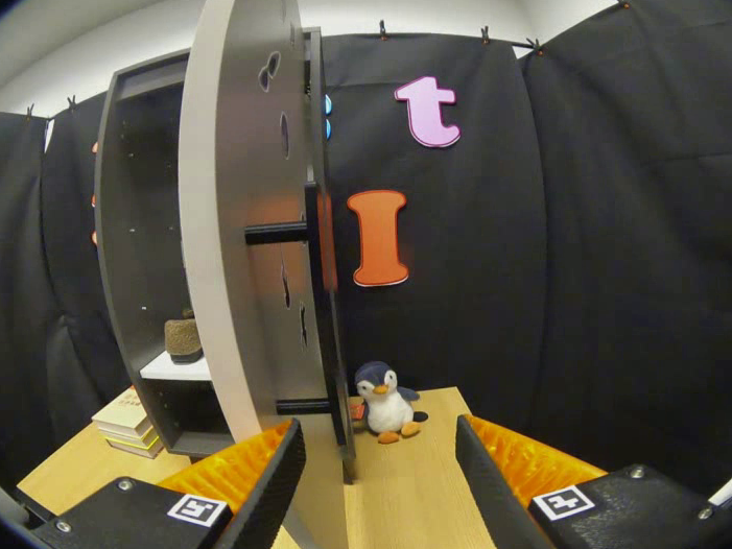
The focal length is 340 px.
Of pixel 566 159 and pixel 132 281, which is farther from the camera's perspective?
pixel 566 159

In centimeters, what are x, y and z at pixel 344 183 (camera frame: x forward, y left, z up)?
(89.9, 6.0, 28.5)

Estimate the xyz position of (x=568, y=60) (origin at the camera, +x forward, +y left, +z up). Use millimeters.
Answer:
(677, -593, 739)

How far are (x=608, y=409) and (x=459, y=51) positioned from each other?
1.299m

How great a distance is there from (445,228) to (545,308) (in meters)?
0.422

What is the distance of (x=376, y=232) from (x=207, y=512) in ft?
2.879

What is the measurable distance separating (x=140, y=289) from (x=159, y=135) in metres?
0.370

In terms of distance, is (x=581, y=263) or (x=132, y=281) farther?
(x=581, y=263)

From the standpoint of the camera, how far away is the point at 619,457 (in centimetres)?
64.9

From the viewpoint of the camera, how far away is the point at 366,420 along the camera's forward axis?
728 millimetres

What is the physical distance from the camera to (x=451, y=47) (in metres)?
0.805

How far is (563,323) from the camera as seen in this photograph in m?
0.879

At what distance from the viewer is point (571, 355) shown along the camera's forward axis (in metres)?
0.852

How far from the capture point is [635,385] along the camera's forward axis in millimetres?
651

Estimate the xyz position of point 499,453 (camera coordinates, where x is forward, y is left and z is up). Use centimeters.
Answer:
(10.5, -5.0, -7.7)

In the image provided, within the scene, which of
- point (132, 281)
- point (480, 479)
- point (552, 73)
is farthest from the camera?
point (552, 73)

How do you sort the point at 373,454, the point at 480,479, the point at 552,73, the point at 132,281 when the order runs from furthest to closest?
1. the point at 552,73
2. the point at 373,454
3. the point at 132,281
4. the point at 480,479

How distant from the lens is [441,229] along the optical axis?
2.954ft

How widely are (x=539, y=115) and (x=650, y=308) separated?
27.96 inches

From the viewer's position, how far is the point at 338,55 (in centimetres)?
82.8

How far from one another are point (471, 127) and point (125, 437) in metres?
1.274

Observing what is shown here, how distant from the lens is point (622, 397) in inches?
26.88

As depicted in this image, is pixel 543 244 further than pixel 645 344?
Yes
